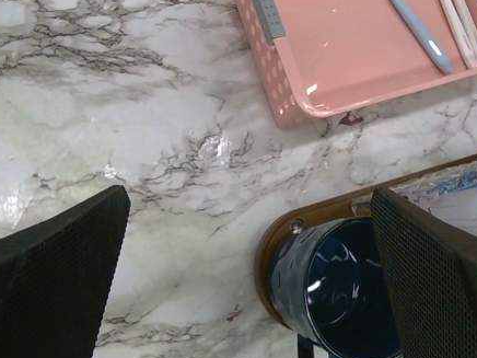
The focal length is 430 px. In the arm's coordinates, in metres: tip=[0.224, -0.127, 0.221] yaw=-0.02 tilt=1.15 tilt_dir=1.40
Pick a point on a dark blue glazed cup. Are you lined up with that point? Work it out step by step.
Dark blue glazed cup: at (328, 295)
Where the gripper would land if lowered vertically: (176, 227)
Error right in the image ~ 0.116 m
Error up in the image ~ -0.053 m
Image right, in the arm's axes = (cos(yaw), sin(yaw)) = (cos(-0.02), sin(-0.02)) = (1.000, -0.020)
Image up, in the arm's axes = (-sin(yaw), cos(yaw)) = (0.020, 1.000)
Move = error right * image right + error up * image up = 0.116 * (1.000, -0.020) + (-0.053) * (0.020, 1.000) = (0.115, -0.055) m
Goal = tip + move = (0.224, -0.127) + (0.115, -0.055) = (0.339, -0.182) m
Length of the move = sqrt(0.115**2 + (-0.055)**2) = 0.127 m
Lined up (within 0.02 m)? 0.127 >= 0.02, so no
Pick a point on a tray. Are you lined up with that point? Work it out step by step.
Tray: at (336, 52)
Where the gripper would land if lowered vertically: (176, 227)
Error right in the image ~ 0.145 m
Error up in the image ~ 0.169 m
Image right, in the arm's axes = (cos(yaw), sin(yaw)) = (cos(-0.02), sin(-0.02)) = (1.000, -0.020)
Image up, in the arm's axes = (-sin(yaw), cos(yaw)) = (0.020, 1.000)
Move = error right * image right + error up * image up = 0.145 * (1.000, -0.020) + 0.169 * (0.020, 1.000) = (0.148, 0.166) m
Goal = tip + move = (0.224, -0.127) + (0.148, 0.166) = (0.372, 0.039) m
Length of the move = sqrt(0.148**2 + 0.166**2) = 0.222 m
Lined up (within 0.02 m)? 0.222 >= 0.02, so no
